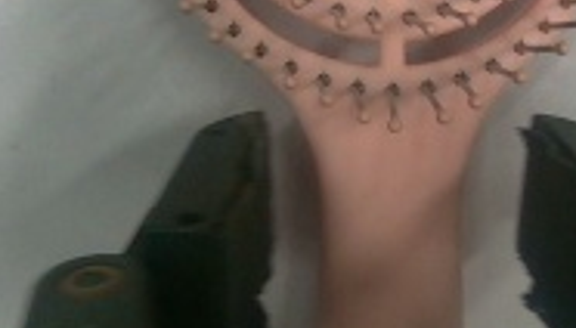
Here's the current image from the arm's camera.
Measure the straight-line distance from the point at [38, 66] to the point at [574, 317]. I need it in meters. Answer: My estimate is 0.09 metres.
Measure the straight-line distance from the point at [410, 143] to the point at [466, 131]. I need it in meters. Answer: My estimate is 0.01 metres.
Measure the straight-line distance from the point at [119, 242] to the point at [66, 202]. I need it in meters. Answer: My estimate is 0.01 metres.
